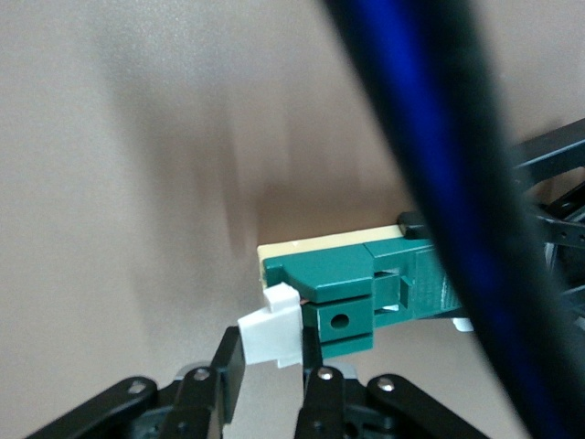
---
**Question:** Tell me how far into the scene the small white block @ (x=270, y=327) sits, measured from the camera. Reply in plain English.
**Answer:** The range from the camera to the small white block @ (x=270, y=327) is 149 millimetres.

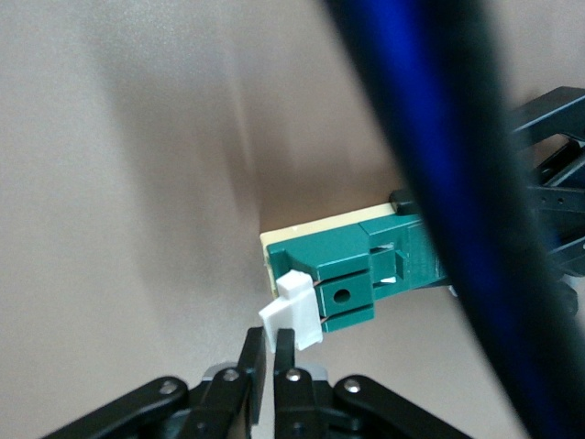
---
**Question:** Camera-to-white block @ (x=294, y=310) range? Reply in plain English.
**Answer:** Seen from the camera, the white block @ (x=294, y=310) lies at a depth of 162 millimetres.

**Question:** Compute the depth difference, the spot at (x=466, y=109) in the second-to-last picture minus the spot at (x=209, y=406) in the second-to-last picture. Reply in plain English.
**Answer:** Subtracting the depth of the spot at (x=209, y=406) in the second-to-last picture from that of the spot at (x=466, y=109) in the second-to-last picture gives 75 millimetres.

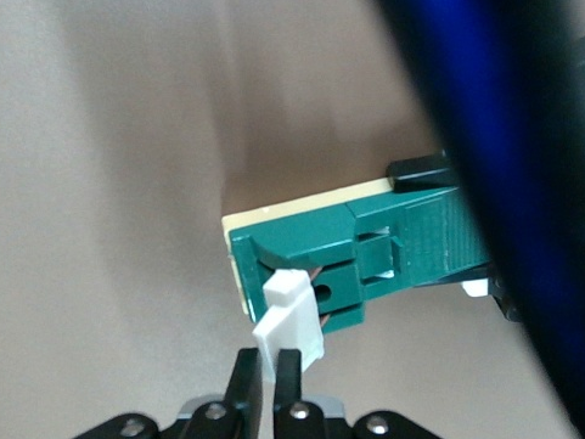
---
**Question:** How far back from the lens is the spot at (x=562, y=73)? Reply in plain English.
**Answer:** The camera is separated from the spot at (x=562, y=73) by 158 millimetres.

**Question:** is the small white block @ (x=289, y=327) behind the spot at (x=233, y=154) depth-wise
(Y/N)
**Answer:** N

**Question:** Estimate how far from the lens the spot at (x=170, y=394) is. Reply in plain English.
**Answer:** The image puts the spot at (x=170, y=394) at a depth of 244 millimetres.

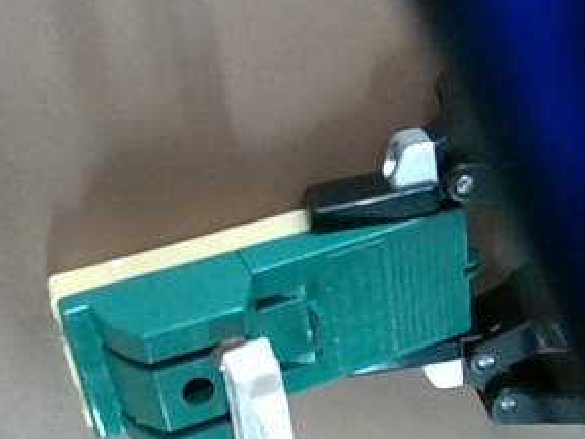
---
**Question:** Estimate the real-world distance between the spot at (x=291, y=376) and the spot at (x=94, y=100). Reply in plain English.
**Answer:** Straight-line distance, the spot at (x=291, y=376) to the spot at (x=94, y=100): 95 millimetres.

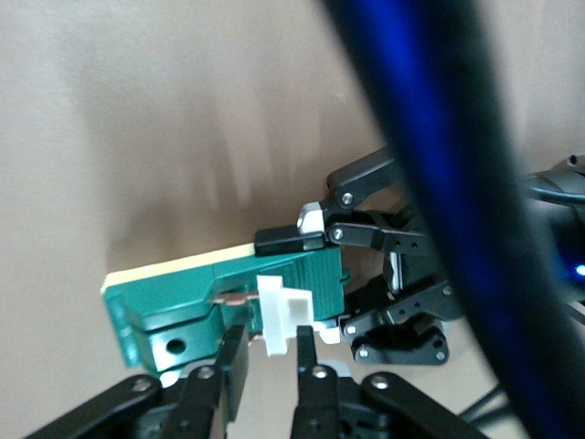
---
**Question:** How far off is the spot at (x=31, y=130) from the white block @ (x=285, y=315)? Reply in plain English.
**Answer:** The estimated distance from the spot at (x=31, y=130) to the white block @ (x=285, y=315) is 142 millimetres.

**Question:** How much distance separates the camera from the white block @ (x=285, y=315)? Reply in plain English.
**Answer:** Relative to the camera, the white block @ (x=285, y=315) sits at a depth of 170 millimetres.

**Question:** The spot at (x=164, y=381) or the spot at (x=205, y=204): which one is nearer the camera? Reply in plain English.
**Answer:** Depth-wise, of the spot at (x=164, y=381) and the spot at (x=205, y=204), the nearer is the spot at (x=164, y=381).

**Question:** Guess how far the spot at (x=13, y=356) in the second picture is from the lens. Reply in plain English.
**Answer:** The distance between the camera and the spot at (x=13, y=356) in the second picture comes out to 197 millimetres.

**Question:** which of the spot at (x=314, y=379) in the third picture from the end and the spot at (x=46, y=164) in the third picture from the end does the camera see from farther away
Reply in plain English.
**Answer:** Checking the spot at (x=314, y=379) in the third picture from the end against the spot at (x=46, y=164) in the third picture from the end, the farther from the camera turns out to be the spot at (x=314, y=379) in the third picture from the end.

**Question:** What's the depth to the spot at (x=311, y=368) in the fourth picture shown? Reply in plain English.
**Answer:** The depth of the spot at (x=311, y=368) in the fourth picture shown is 226 millimetres.

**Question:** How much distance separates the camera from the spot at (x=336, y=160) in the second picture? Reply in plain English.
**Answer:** The distance between the lens and the spot at (x=336, y=160) in the second picture is 196 millimetres.

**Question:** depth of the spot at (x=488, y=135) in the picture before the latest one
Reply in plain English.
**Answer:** The camera sees the spot at (x=488, y=135) in the picture before the latest one at a depth of 186 millimetres.

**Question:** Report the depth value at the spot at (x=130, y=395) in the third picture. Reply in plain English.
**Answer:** The distance between the lens and the spot at (x=130, y=395) in the third picture is 239 millimetres.

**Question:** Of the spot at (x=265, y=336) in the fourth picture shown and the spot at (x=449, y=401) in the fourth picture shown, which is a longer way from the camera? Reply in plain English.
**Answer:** Between the spot at (x=265, y=336) in the fourth picture shown and the spot at (x=449, y=401) in the fourth picture shown, the more distant from the lens is the spot at (x=449, y=401) in the fourth picture shown.

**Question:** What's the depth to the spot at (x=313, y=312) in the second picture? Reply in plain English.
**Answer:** From the lens, the spot at (x=313, y=312) in the second picture is about 169 millimetres away.

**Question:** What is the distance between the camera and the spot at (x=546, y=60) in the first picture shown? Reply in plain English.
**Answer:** The spot at (x=546, y=60) in the first picture shown appears at a camera distance of 184 millimetres.

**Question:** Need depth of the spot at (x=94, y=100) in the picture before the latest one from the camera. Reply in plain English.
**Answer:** The distance from the camera to the spot at (x=94, y=100) in the picture before the latest one is 212 millimetres.

